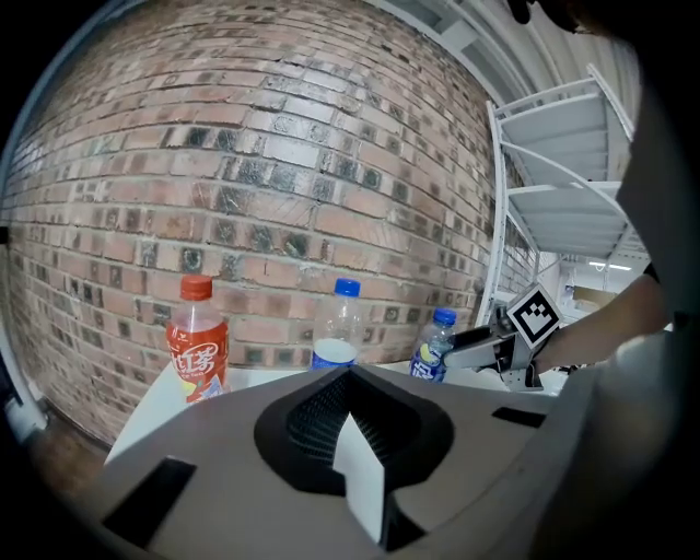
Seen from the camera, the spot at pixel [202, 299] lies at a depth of 12 centimetres.
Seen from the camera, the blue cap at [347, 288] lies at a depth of 19 centimetres.
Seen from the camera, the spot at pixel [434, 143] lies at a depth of 40 centimetres.
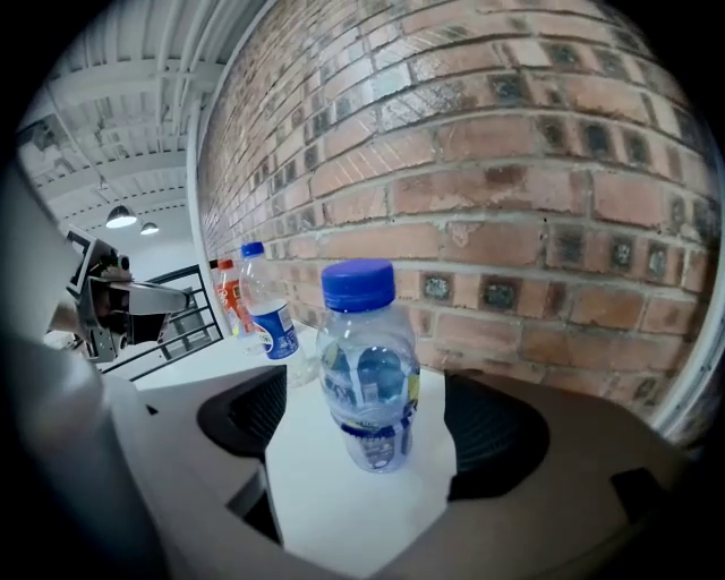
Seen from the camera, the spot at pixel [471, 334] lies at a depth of 21 centimetres.
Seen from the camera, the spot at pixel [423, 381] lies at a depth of 25 centimetres.
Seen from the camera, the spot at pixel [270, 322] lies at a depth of 22 centimetres.
